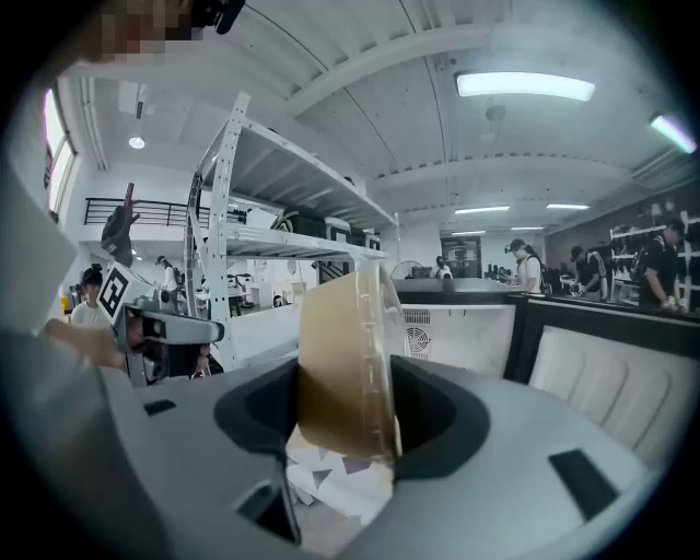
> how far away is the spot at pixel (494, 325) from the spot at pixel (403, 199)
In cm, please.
390 cm
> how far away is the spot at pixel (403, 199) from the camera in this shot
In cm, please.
352 cm
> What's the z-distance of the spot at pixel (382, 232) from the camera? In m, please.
4.86 m
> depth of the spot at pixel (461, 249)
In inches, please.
177 in
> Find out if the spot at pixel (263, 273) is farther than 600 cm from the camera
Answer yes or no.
No
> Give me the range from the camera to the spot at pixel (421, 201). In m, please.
3.60 m
